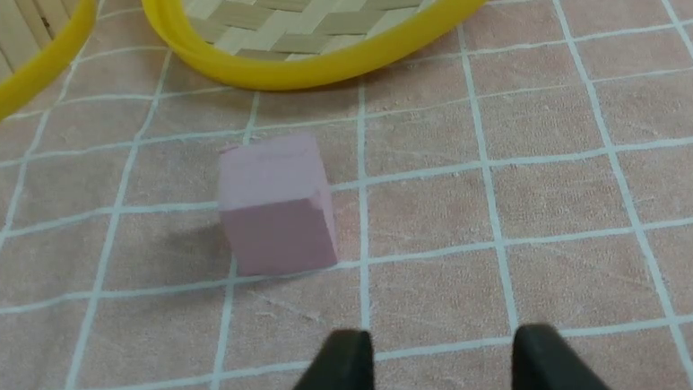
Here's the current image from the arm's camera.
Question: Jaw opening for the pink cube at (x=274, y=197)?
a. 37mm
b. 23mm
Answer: a

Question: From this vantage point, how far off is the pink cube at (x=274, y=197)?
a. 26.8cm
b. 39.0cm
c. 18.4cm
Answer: a

